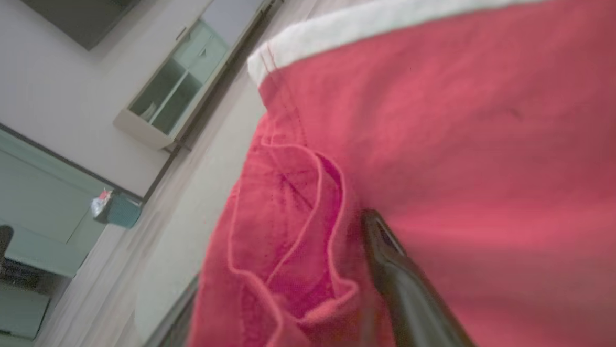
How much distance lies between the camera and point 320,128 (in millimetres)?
118

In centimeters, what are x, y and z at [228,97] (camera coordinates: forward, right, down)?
(210.5, -62.6, -59.3)

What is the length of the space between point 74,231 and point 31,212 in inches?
13.06

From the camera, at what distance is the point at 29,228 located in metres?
1.912

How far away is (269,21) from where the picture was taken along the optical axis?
8.935 feet

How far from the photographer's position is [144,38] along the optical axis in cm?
213.9

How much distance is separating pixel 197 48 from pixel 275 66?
91.97 inches

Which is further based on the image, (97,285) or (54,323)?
(54,323)

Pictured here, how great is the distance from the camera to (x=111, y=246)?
1964mm

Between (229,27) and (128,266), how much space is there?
6.583 ft

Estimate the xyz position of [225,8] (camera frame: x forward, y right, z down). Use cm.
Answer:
(227.4, -69.0, -138.2)

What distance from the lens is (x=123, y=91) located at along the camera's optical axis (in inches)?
78.52

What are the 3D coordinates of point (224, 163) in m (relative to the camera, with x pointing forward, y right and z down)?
(0.353, -0.113, -0.014)

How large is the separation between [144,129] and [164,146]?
18.5 centimetres

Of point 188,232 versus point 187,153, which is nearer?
point 188,232

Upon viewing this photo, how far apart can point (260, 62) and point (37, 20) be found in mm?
2503

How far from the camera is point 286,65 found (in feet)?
0.380

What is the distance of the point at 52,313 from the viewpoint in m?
2.062

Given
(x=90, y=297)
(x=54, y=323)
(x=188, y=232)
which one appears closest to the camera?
(x=188, y=232)

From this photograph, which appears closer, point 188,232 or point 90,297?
point 188,232

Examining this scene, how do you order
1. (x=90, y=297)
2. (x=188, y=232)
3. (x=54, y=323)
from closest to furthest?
(x=188, y=232), (x=90, y=297), (x=54, y=323)

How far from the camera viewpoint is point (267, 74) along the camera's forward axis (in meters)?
0.119

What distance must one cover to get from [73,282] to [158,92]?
181.2 cm
